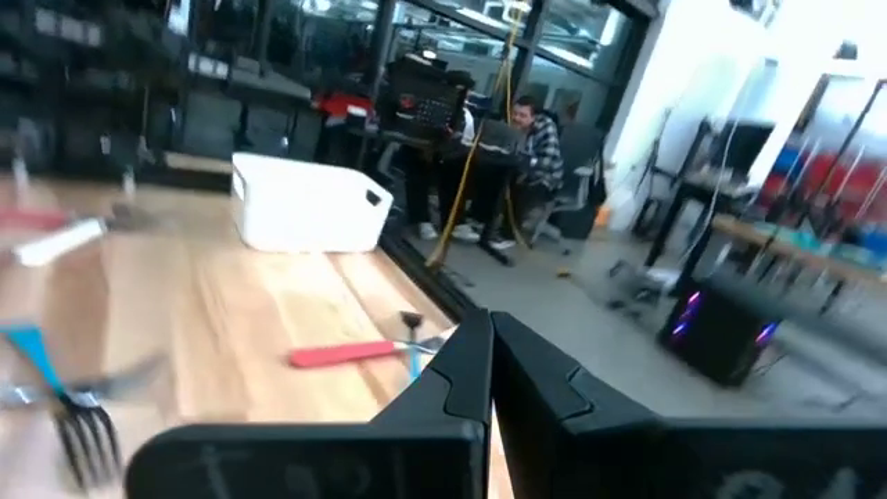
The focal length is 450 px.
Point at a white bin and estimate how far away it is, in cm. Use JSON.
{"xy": [312, 207], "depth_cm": 55.4}
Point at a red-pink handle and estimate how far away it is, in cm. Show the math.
Pixel: (327, 355)
Edge pixels: (288, 359), (397, 349)
Apparent size = √((397 - 288)² + (359 - 349)²) = 109 px
Real size ≈ 9.8 cm
Depth = focal length × real size / apparent size = 450 × 9.8 / 109 = 40.5 cm
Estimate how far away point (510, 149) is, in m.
3.143
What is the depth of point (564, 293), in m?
3.246
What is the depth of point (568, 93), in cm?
482.6
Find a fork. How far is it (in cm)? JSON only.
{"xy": [81, 417], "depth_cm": 26.9}
